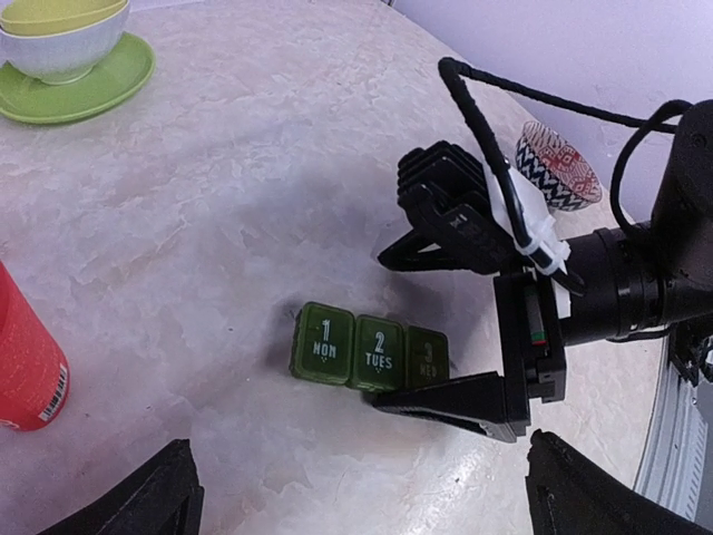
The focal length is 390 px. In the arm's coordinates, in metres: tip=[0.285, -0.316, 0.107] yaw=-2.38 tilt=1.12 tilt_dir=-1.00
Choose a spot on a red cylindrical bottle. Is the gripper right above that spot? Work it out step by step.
Red cylindrical bottle: pixel (33, 362)
Spot straight below the gripper: (286, 485)
Offset right in the image ≈ -0.113 m
Offset up in the image ≈ 0.022 m
Image right, in the arm's axes = (cos(yaw), sin(yaw)) = (cos(-2.38), sin(-2.38)) = (-0.724, -0.690)
Image up, in the arm's axes = (-sin(yaw), cos(yaw)) = (0.690, -0.724)
Move = offset right × image right + offset up × image up = -0.113 × (-0.724, -0.690) + 0.022 × (0.690, -0.724) = (0.097, 0.062) m
Target = tip + move = (0.285, -0.316) + (0.097, 0.062) = (0.382, -0.254) m
Length of the move = √(0.097² + 0.062²) = 0.115 m
Lined up (within 0.02 m)? 0.115 ≥ 0.02, so no
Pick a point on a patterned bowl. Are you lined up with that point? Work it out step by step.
Patterned bowl: pixel (570, 195)
Spot straight below the gripper: (286, 485)
Offset right in the image ≈ 0.245 m
Offset up in the image ≈ 0.242 m
Image right, in the arm's axes = (cos(yaw), sin(yaw)) = (cos(-2.38), sin(-2.38)) = (-0.724, -0.690)
Image up, in the arm's axes = (-sin(yaw), cos(yaw)) = (0.690, -0.724)
Move = offset right × image right + offset up × image up = 0.245 × (-0.724, -0.690) + 0.242 × (0.690, -0.724) = (-0.010, -0.344) m
Target = tip + move = (0.285, -0.316) + (-0.010, -0.344) = (0.275, -0.660) m
Length of the move = √((-0.010)² + (-0.344)²) = 0.344 m
Lined up (within 0.02 m)? 0.344 ≥ 0.02, so no
